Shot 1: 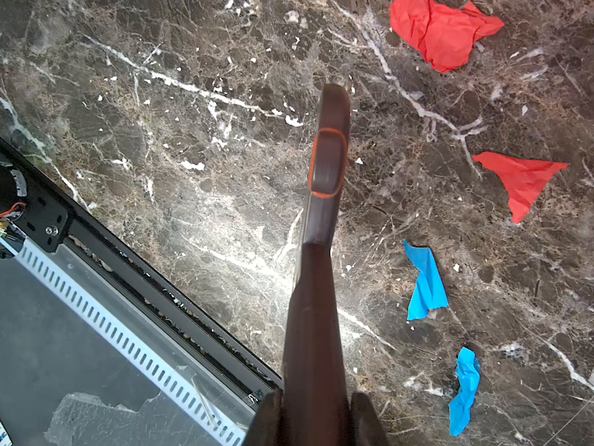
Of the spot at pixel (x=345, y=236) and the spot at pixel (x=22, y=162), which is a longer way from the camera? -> Farther: the spot at pixel (x=22, y=162)
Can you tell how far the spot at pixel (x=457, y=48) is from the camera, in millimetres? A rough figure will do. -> It's about 287 mm away.
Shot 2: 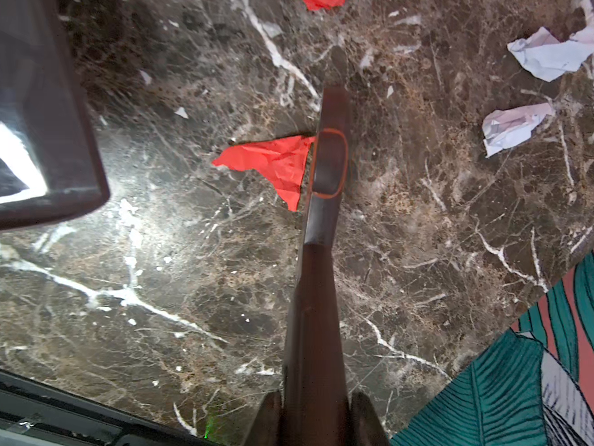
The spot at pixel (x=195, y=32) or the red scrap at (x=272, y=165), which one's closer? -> It's the spot at pixel (x=195, y=32).
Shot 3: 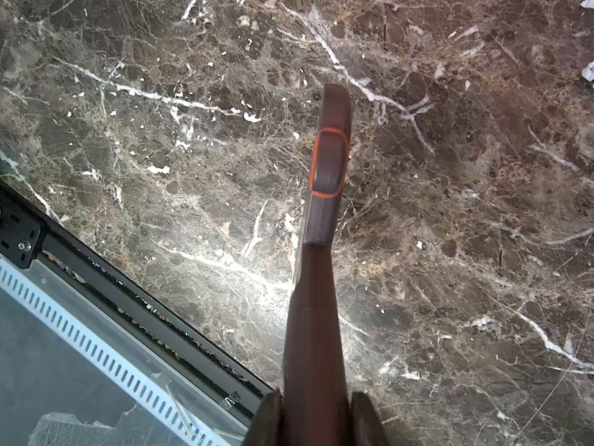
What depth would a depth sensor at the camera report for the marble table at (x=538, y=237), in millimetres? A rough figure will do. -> Somewhere near 285 mm.
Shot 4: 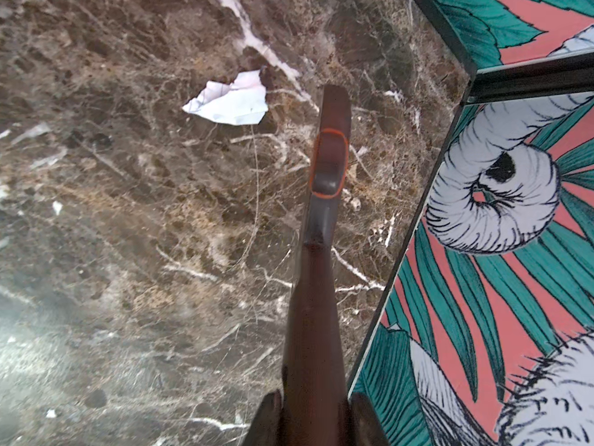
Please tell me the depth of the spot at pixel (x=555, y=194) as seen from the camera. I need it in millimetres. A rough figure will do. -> Maybe 345 mm.
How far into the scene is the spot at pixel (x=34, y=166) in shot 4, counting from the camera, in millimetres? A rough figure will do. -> That's 216 mm.
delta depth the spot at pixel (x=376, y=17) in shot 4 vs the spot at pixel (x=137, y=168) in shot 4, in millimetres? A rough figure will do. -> Just about 77 mm.
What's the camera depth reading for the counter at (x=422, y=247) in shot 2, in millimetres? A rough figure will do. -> Depth: 316 mm.
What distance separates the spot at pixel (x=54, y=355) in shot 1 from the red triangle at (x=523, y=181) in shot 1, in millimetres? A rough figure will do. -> It's about 649 mm.
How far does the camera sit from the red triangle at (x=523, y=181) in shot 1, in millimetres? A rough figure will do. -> Close to 289 mm.
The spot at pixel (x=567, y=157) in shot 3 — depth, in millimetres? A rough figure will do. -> 279 mm or so.
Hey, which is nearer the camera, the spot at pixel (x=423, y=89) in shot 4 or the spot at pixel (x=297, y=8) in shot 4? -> Going with the spot at pixel (x=297, y=8) in shot 4.
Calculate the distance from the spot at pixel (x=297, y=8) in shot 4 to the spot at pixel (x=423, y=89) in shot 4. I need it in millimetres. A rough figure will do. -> Close to 181 mm.
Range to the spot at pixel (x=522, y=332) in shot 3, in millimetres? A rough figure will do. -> Its depth is about 289 mm.
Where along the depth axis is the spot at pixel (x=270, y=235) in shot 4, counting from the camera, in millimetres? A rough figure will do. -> 310 mm, roughly.
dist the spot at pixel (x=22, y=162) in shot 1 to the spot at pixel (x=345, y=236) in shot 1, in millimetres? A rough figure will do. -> roughly 467 mm
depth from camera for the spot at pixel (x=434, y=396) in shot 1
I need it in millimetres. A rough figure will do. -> 325 mm or so.
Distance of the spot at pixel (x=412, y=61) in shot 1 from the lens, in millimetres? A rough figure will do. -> Somewhere near 311 mm.
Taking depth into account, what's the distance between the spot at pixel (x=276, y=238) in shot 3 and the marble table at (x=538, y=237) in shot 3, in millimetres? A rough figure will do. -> They're about 272 mm apart.
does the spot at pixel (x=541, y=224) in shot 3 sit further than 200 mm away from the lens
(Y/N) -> Y
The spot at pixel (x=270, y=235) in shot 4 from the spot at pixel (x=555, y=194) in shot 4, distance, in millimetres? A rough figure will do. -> About 340 mm apart.
